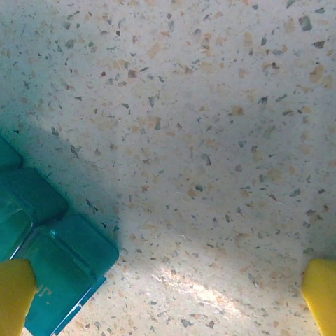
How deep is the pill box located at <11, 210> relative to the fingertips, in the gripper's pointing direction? Estimated 1.2 centimeters.
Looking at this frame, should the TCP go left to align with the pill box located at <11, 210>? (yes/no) Yes
